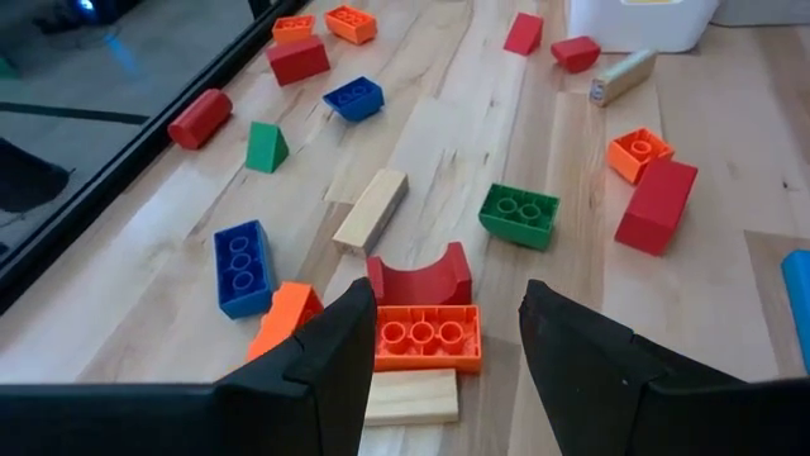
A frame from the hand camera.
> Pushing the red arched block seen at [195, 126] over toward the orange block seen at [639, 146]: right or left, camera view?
right
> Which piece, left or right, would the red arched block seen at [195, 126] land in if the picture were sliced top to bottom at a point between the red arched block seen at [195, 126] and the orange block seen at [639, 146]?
left
